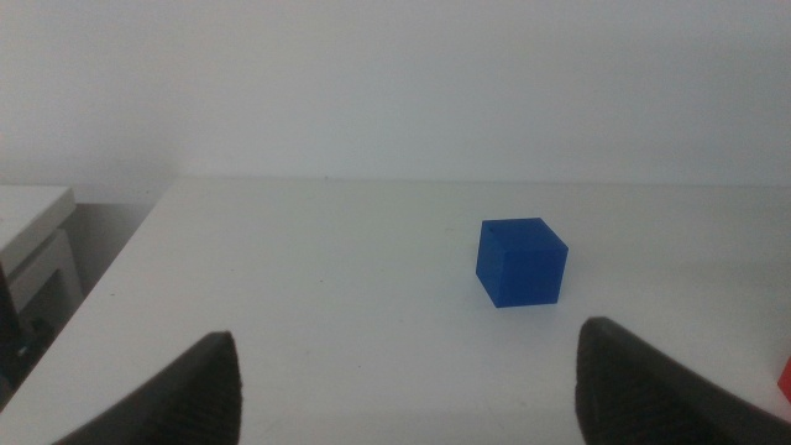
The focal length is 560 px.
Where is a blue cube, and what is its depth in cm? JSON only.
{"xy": [522, 261], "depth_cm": 42.2}
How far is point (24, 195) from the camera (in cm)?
60.6
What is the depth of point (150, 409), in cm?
8.5
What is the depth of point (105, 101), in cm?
61.7
